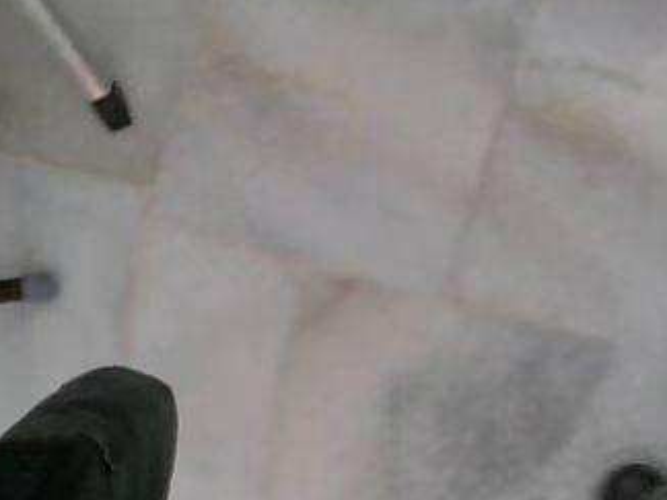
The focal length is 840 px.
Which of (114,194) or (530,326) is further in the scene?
(114,194)

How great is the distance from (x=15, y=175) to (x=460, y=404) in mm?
451

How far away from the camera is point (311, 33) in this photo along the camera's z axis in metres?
0.706

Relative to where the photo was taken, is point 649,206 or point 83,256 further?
point 83,256

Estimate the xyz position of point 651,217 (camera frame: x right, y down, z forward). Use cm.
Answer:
(23.9, -2.4, 61.8)

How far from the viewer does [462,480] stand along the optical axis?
61.8 centimetres

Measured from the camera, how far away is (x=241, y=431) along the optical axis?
0.666 meters

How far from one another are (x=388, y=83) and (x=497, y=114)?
0.091m

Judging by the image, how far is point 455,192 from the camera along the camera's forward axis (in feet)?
2.154

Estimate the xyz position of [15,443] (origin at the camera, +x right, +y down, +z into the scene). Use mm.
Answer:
(-28, 17, 73)

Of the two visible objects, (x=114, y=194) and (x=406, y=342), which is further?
(x=114, y=194)

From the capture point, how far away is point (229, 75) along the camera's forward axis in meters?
0.718

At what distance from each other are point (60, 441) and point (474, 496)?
0.582 metres

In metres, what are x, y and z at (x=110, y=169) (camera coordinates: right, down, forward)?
(-0.190, -0.067, 0.736)

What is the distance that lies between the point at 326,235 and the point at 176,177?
0.140 metres

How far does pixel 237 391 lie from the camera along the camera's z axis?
2.203ft

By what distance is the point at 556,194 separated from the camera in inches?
25.10

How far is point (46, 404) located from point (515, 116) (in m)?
0.608

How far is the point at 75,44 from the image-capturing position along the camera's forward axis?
0.689 meters

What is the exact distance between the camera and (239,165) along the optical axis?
0.702 metres
